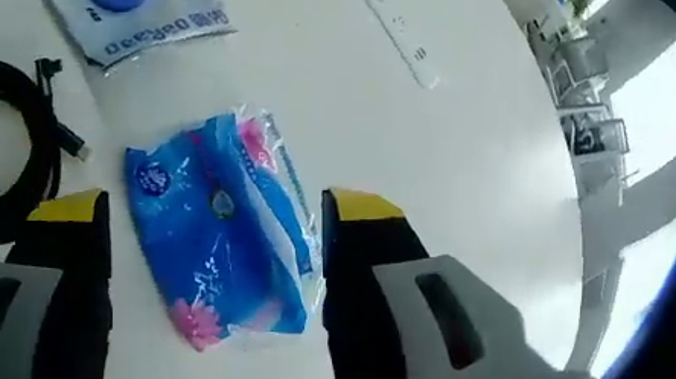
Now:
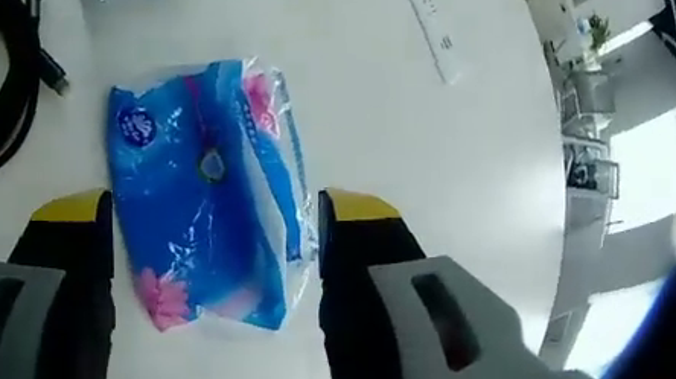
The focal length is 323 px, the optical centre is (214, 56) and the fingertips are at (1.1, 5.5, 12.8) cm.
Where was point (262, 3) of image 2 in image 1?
[245, 52]
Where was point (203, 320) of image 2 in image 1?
[234, 336]
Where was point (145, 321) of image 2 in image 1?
[182, 344]
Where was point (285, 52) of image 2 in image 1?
[272, 91]
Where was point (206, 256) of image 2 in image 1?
[228, 281]
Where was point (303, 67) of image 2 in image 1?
[290, 100]
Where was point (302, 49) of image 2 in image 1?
[287, 85]
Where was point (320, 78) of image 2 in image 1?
[308, 109]
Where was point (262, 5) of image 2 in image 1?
[245, 54]
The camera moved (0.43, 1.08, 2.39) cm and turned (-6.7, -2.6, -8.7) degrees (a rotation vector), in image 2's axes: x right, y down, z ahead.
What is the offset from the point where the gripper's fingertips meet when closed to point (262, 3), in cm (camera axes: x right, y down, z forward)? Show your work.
Match in image 1: (245, 52)
Lens distortion: too large to triangulate
Depth by eye ≈ 23.6 cm
Right of the camera = (x - centre x) × depth / focal length = (262 - 214) × 23.6 / 323 = 3.5 cm
Down from the camera = (y - centre y) × depth / focal length = (3 - 56) × 23.6 / 323 = -3.9 cm
Offset = (right, down, depth) - fingertips = (3.5, -3.9, 23.6) - (1.1, 5.5, 12.8) = (2.4, -9.4, 10.8) cm
Would closing now pinch that exact spot? no
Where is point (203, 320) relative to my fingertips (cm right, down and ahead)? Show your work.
Match in image 1: (234, 336)
Lens distortion: too large to triangulate
Depth by eye ≈ 14.4 cm
Right of the camera ≈ -0.7 cm
Down from the camera ≈ 15.7 cm
Offset = (right, down, depth) - fingertips = (-0.7, 15.7, 14.4) - (1.1, 5.5, 12.8) = (-1.8, 10.2, 1.6) cm
Would closing now pinch that exact spot? no
